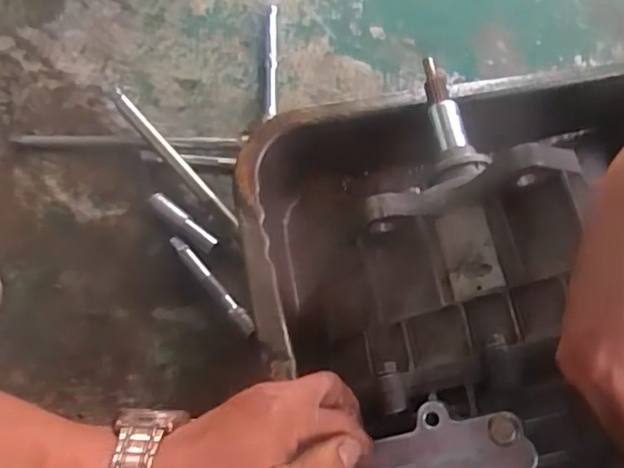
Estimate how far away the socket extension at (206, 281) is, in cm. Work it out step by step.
Opposite edges: (169, 239), (254, 334)
True size ≈ 11.8 cm
Apparent size = √((254 - 169)² + (334 - 239)²) = 127 px
Focal length ≈ 600 px
Depth = focal length · true size / apparent size = 600 · 11.8 / 127 = 55.7 cm
